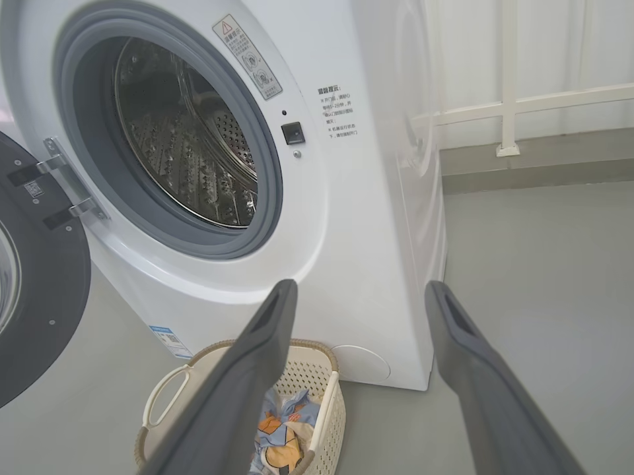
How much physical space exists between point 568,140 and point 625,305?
2.441ft

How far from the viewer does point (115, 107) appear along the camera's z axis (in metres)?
0.54

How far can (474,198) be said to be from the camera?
3.391 feet

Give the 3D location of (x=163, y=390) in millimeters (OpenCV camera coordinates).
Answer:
(-249, 248, 532)

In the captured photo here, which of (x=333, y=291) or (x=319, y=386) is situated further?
(x=319, y=386)

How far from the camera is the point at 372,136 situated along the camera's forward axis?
0.31 metres

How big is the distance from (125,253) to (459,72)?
3.605 feet

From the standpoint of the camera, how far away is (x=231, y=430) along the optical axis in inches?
2.38

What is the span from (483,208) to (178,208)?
0.84m

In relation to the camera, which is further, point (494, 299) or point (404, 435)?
point (494, 299)

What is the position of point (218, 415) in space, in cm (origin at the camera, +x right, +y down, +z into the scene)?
(-1.9, 3.4, 6.2)

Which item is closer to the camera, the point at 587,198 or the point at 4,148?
the point at 4,148

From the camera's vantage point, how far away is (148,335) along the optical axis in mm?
935

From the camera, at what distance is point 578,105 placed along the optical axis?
0.95 meters

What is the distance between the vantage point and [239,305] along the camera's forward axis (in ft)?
1.79

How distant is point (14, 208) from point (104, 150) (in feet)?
0.46

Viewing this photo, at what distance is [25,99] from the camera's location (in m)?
0.48

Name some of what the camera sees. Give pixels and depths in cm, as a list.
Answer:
- white railing [590, 92]: 92.1 cm
- grey sticker [247, 56]: 33.2 cm
